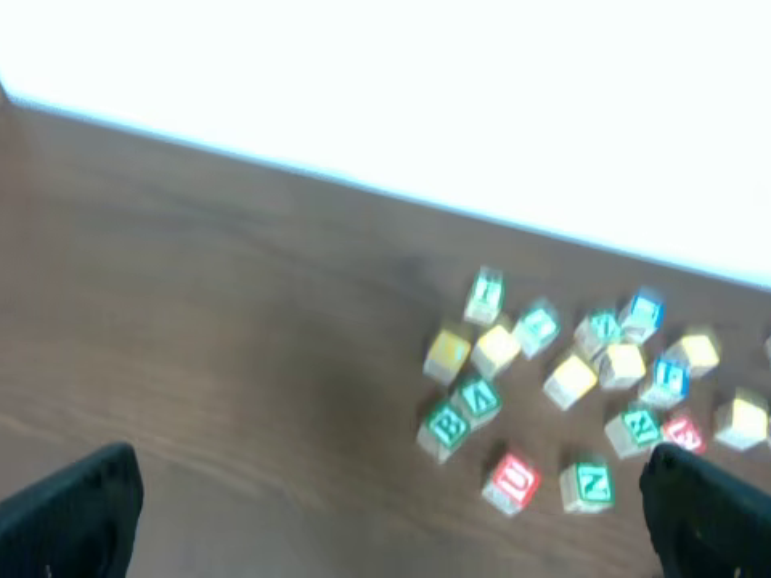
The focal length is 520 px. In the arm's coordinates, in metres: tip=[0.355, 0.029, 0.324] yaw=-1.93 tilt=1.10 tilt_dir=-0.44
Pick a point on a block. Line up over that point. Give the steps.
Block: at (571, 379)
Where the gripper would land: below the picture
Error right in the picture ~ 0.210 m
Error up in the picture ~ 0.181 m
Picture right, in the arm's axes = (cos(yaw), sin(yaw)) = (cos(-1.93), sin(-1.93)) = (-0.352, -0.936)
Picture up, in the arm's axes = (-sin(yaw), cos(yaw)) = (0.936, -0.352)
Move = error right * picture right + error up * picture up = 0.210 * (-0.352, -0.936) + 0.181 * (0.936, -0.352) = (0.095, -0.260) m
Goal = tip + move = (0.355, 0.029) + (0.095, -0.260) = (0.450, -0.231) m
Distance to move = sqrt(0.095**2 + (-0.260)**2) = 0.277 m
Lined up before moving (within 0.02 m)? 0.277 >= 0.02, so no
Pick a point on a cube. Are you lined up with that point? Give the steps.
Cube: at (514, 479)
Where the gripper would land: below the picture
Error right in the picture ~ 0.146 m
Error up in the picture ~ 0.092 m
Picture right, in the arm's axes = (cos(yaw), sin(yaw)) = (cos(-1.93), sin(-1.93)) = (-0.352, -0.936)
Picture up, in the arm's axes = (-sin(yaw), cos(yaw)) = (0.936, -0.352)
Move = error right * picture right + error up * picture up = 0.146 * (-0.352, -0.936) + 0.092 * (0.936, -0.352) = (0.035, -0.169) m
Goal = tip + move = (0.355, 0.029) + (0.035, -0.169) = (0.390, -0.140) m
Distance to move = sqrt(0.035**2 + (-0.169)**2) = 0.173 m
Lined up (within 0.02 m)? 0.173 >= 0.02, so no
